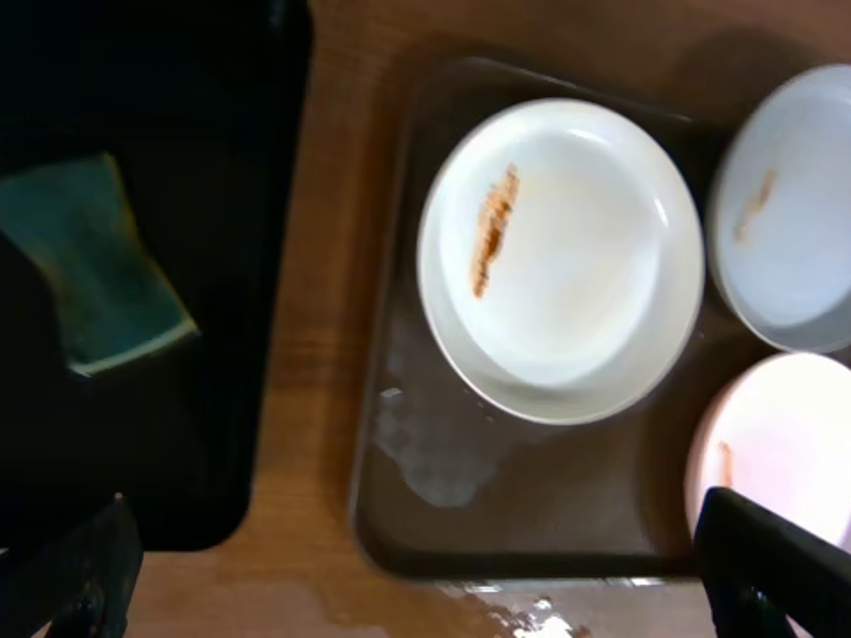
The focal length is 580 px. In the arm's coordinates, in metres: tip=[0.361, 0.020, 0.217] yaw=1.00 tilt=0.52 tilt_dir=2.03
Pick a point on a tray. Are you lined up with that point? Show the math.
Tray: at (497, 497)
Where the gripper would land: (299, 374)
Offset right in the image ≈ 0.120 m
Offset up in the image ≈ -0.078 m
Image right, in the arm's axes = (cos(yaw), sin(yaw)) = (cos(1.00), sin(1.00)) = (0.540, 0.841)
Image up, in the arm's axes = (-sin(yaw), cos(yaw)) = (-0.841, 0.540)
Move = offset right × image right + offset up × image up = 0.120 × (0.540, 0.841) + (-0.078) × (-0.841, 0.540) = (0.130, 0.059) m
Goal = tip + move = (0.361, 0.020) + (0.130, 0.059) = (0.491, 0.079) m
Length of the move = √(0.130² + 0.059²) = 0.143 m
Lined up (within 0.02 m)? 0.143 ≥ 0.02, so no
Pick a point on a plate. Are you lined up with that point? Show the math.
Plate: at (564, 286)
Where the gripper would land: (299, 374)
Offset right in the image ≈ 0.160 m
Offset up in the image ≈ 0.052 m
Image right, in the arm's axes = (cos(yaw), sin(yaw)) = (cos(1.00), sin(1.00)) = (0.540, 0.841)
Image up, in the arm's axes = (-sin(yaw), cos(yaw)) = (-0.841, 0.540)
Move = offset right × image right + offset up × image up = 0.160 × (0.540, 0.841) + 0.052 × (-0.841, 0.540) = (0.043, 0.163) m
Goal = tip + move = (0.361, 0.020) + (0.043, 0.163) = (0.404, 0.183) m
Length of the move = √(0.043² + 0.163²) = 0.169 m
Lined up (within 0.02 m)? 0.169 ≥ 0.02, so no
